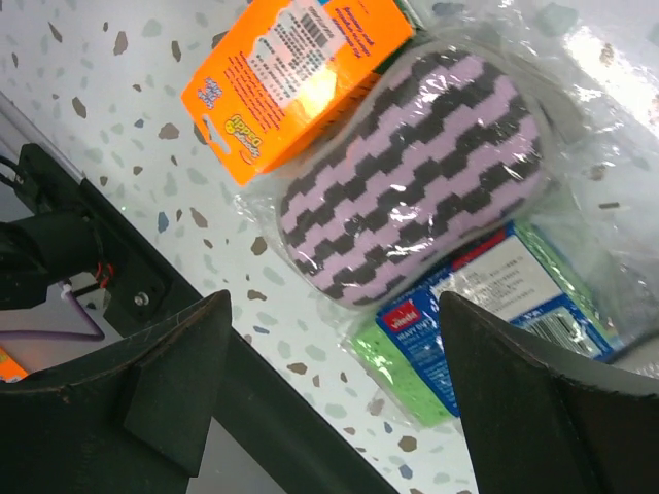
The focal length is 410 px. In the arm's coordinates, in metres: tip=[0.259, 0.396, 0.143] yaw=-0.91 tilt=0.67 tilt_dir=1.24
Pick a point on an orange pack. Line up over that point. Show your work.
Orange pack: at (296, 62)
Spot straight below the gripper: (391, 246)
Error right in the picture ≈ -0.056 m
Error up in the picture ≈ 0.091 m
Picture right, in the arm's axes = (cos(yaw), sin(yaw)) = (cos(-0.91), sin(-0.91)) = (0.614, -0.790)
Picture up, in the arm's axes = (-sin(yaw), cos(yaw)) = (0.790, 0.614)
Move = error right · picture right + error up · picture up = -0.056 · (0.614, -0.790) + 0.091 · (0.790, 0.614) = (0.038, 0.100) m
Target = tip + move = (0.259, 0.396) + (0.038, 0.100) = (0.297, 0.496) m
Length of the move = √(0.038² + 0.100²) = 0.107 m
Lined up before moving (within 0.02 m)? 0.107 ≥ 0.02, so no
